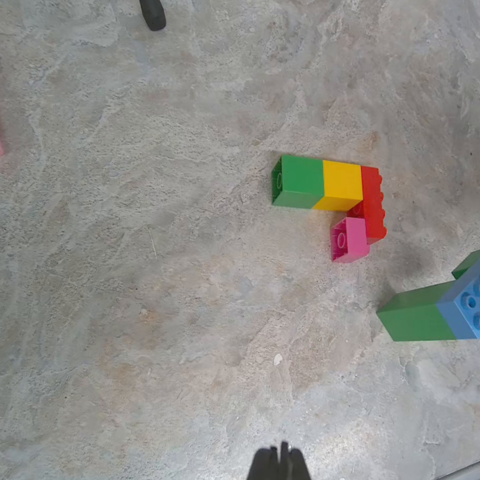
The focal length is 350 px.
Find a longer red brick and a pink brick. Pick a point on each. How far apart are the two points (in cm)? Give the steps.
Longer red brick: at (373, 202), depth ≈ 31.2 cm
Pink brick: at (348, 238), depth ≈ 29.9 cm
Offset across the image ≈ 4.1 cm
Depth offset = 31.2 − 29.9 = 1.3 cm
Total distance = √(offset across the image² + depth offset²) = √(4.1² + 1.3²) = 4.3 cm
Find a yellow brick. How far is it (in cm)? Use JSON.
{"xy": [340, 187], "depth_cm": 30.3}
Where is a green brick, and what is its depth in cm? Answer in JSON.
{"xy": [300, 180], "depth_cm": 29.3}
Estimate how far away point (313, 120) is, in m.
0.339
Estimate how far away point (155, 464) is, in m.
0.245
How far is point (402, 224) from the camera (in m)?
0.348
